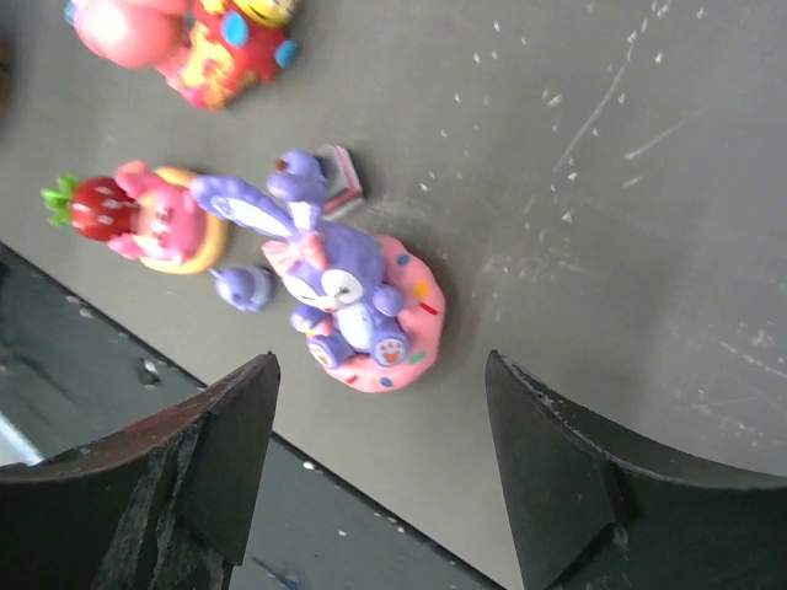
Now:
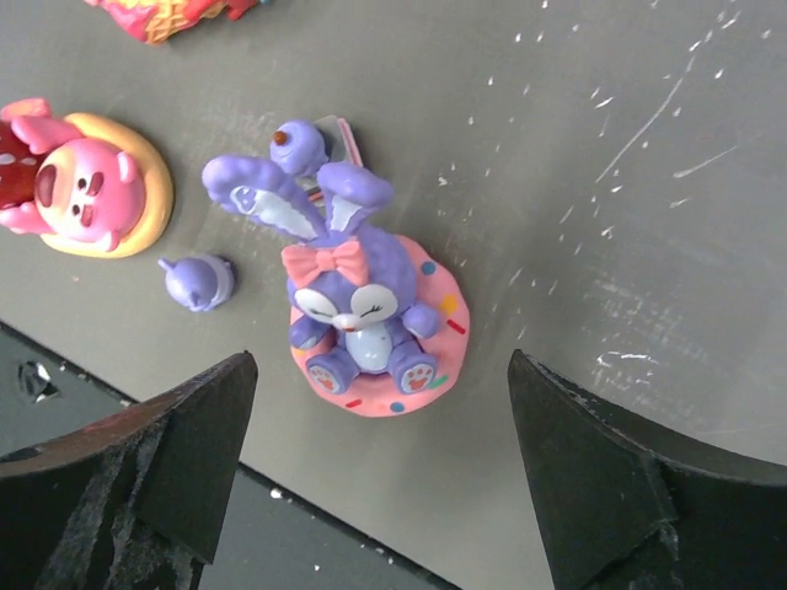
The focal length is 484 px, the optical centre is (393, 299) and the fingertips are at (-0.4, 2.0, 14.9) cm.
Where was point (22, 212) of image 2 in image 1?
[125, 240]
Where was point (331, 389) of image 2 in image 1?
[327, 364]
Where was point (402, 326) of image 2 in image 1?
[375, 307]
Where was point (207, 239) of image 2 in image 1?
[254, 254]
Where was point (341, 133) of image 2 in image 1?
[335, 157]
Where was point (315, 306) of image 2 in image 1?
[302, 292]
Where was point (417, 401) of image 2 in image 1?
[404, 376]
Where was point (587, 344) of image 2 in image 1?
[552, 323]
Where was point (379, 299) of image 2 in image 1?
[344, 281]
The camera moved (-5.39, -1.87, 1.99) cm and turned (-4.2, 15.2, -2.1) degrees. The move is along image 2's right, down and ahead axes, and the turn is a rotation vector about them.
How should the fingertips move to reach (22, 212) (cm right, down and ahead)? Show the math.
Match in image 1: (125, 240)
Lens distortion: small
Corrected for the turn = (125, 240) rotated by (4.2, -15.2, 2.1) degrees = (-79, 171)
Disparity in x = -79 − 22 = -101 px
Pixels from centre = -79 − 393 = -472 px
Depth = (focal length × move right − pixels from centre × move ahead) / disparity = (484 × (-5.39) − (-472) × 1.99) / (-101) = (-2608.76 − (-939.28)) / (-101) = -1669.48 / (-101) = 16.5 cm
Right of the camera ≈ -12.8 cm
Down from the camera ≈ -3.0 cm
From the fingertips = (right, down, depth) − fingertips = (-12.8, -3.0, 16.5) − (-0.4, 2.0, 14.9) = (-12.4, -5.0, 1.6) cm
Between the fingers? no
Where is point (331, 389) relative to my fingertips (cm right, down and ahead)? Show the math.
Match in image 1: (327, 364)
Lens distortion: small
Corrected for the turn = (327, 364) rotated by (4.2, -15.2, 2.1) degrees = (187, 326)
Disparity in x = 187 − 331 = -144 px
Pixels from centre = 187 − 393 = -206 px
Depth = (focal length × move right − pixels from centre × move ahead) / disparity = (484 × (-5.39) − (-206) × 1.99) / (-144) = (-2608.76 − (-409.94)) / (-144) = -2198.82 / (-144) = 15.3 cm
Right of the camera = (x − centre x) × depth / focal length = (331 − 393) × 15.3 / 484 = -2.0 cm
Down from the camera = (y − centre y) × depth / focal length = (389 − 299) × 15.3 / 484 = 2.8 cm
From the fingertips = (right, down, depth) − fingertips = (-2.0, 2.8, 15.3) − (-0.4, 2.0, 14.9) = (-1.6, 0.8, 0.4) cm
Between the fingers? yes
